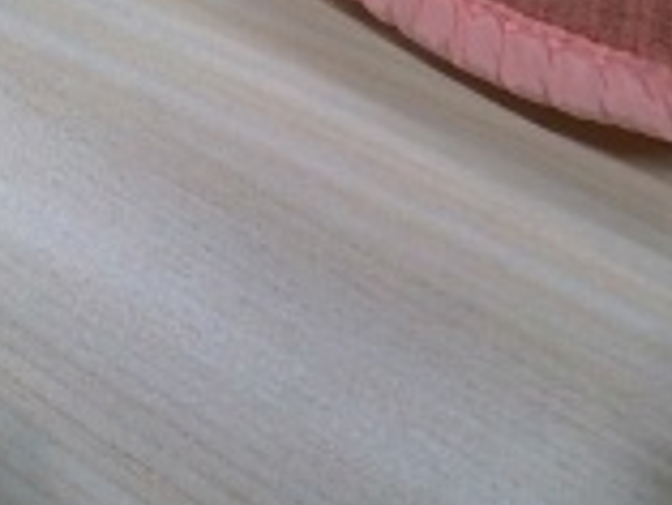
Q1. Is the separation between the spot at x=62, y=211 and the camera under 9.6 in? Write 1 for yes and 0 for no.
A1. 1

Q2. What distance is there between the spot at x=665, y=425 and the spot at x=40, y=297? Round it. Reply in plain English.
A2. Straight line: 3 in.

Q3. Estimate the distance from the camera to the spot at x=340, y=126. Round it. Reply in plain English.
A3. About 5 in from the camera.

